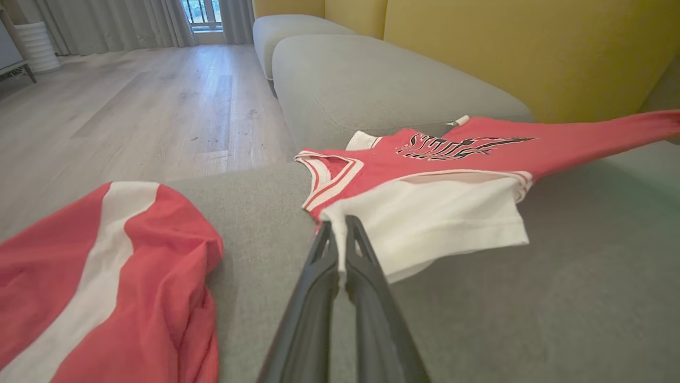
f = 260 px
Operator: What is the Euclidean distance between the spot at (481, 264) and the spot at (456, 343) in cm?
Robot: Roughly 7.2 cm
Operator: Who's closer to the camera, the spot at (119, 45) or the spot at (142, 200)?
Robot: The spot at (142, 200)
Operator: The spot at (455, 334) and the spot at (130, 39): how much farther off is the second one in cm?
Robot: Roughly 245.0 cm
